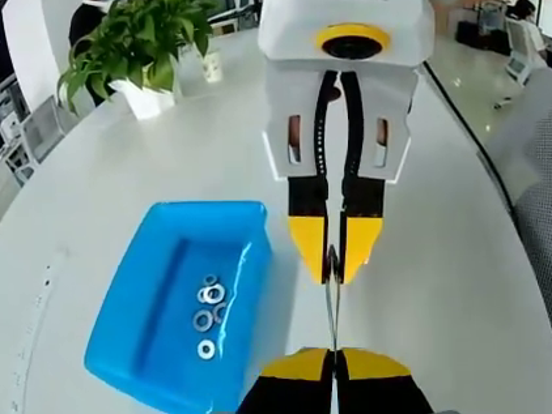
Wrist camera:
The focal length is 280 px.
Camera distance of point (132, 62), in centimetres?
44.1 centimetres
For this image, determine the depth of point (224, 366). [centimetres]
14.6 centimetres
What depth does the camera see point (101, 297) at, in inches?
10.0 inches
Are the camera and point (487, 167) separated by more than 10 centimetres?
yes
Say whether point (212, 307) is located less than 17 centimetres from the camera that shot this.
no
